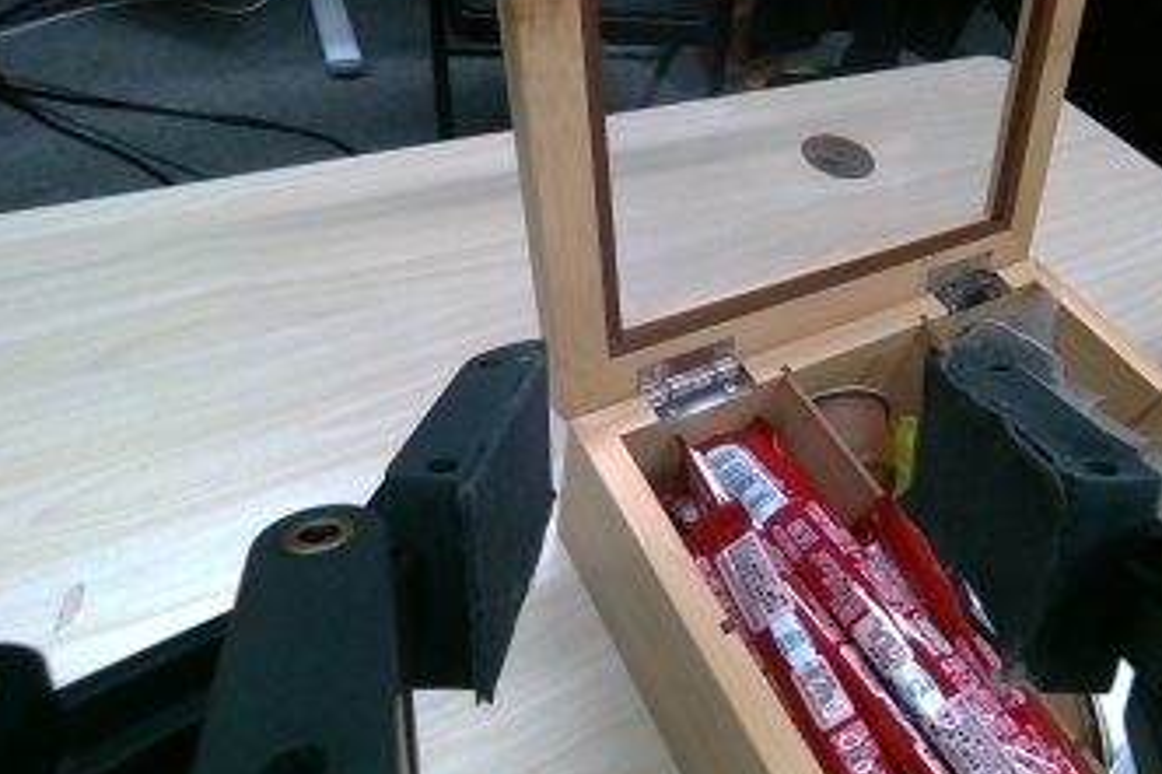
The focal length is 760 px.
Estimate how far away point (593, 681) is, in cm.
26.2
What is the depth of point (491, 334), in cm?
35.7
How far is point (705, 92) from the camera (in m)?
0.228
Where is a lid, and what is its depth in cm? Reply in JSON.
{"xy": [859, 176], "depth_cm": 28.0}
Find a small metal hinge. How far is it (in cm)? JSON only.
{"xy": [691, 383], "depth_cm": 26.0}
